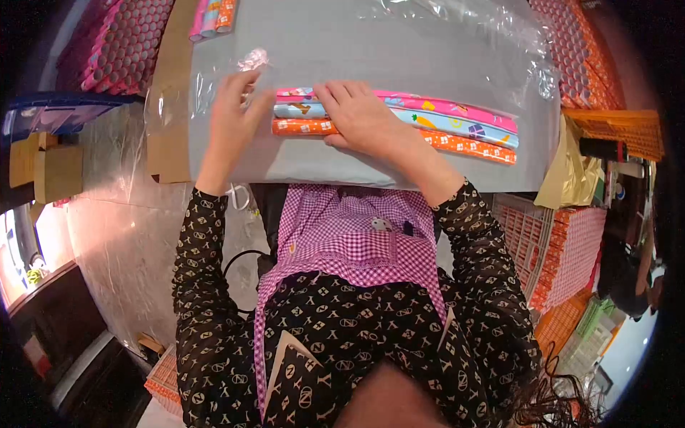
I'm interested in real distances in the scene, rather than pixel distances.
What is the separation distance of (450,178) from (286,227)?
310 millimetres

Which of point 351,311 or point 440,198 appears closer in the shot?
point 351,311

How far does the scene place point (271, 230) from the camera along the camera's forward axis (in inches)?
17.79

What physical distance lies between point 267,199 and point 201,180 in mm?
192

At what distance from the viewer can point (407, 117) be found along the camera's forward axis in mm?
312

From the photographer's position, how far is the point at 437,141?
325 millimetres

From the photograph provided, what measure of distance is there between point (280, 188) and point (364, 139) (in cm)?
22.0

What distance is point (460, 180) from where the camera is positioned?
0.913 feet

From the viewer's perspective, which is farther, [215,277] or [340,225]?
[340,225]

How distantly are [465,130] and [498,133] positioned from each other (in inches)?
3.48

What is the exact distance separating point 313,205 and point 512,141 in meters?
0.443

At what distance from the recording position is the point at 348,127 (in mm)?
275

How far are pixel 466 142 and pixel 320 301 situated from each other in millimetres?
341

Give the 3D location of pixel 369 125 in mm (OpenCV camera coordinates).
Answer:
(36, -115, 270)

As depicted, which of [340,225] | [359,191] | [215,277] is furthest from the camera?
[359,191]

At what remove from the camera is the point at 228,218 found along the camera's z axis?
85.9 cm

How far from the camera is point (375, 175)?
36.3 cm

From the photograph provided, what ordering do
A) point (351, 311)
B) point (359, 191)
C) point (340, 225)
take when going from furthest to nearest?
point (359, 191)
point (340, 225)
point (351, 311)

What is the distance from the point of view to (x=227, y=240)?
87.9cm

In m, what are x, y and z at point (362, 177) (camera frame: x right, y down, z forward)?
(0.033, -0.060, 0.364)

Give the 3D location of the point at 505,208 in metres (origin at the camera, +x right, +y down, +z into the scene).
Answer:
(0.759, -0.022, 0.828)

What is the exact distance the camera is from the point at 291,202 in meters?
0.431
